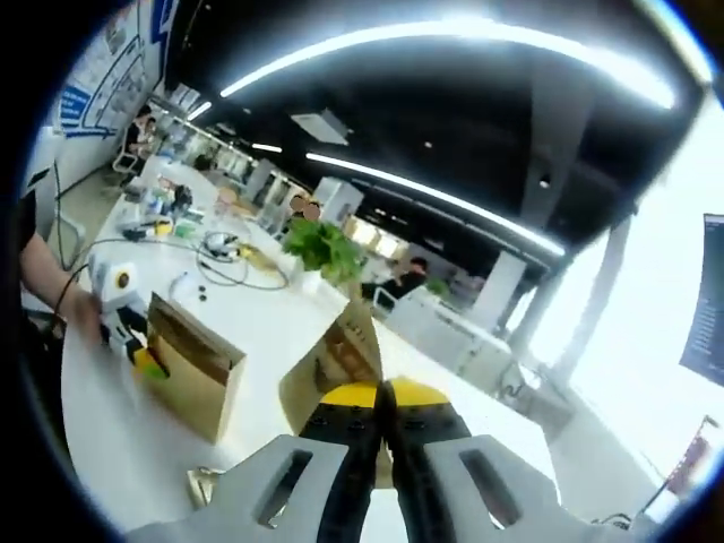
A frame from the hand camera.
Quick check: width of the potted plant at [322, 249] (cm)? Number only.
19.2

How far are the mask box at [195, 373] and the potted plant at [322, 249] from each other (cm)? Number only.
76.3

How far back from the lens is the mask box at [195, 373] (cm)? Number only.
17.4

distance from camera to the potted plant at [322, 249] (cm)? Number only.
91.2

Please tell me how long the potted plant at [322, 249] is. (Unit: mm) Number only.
342

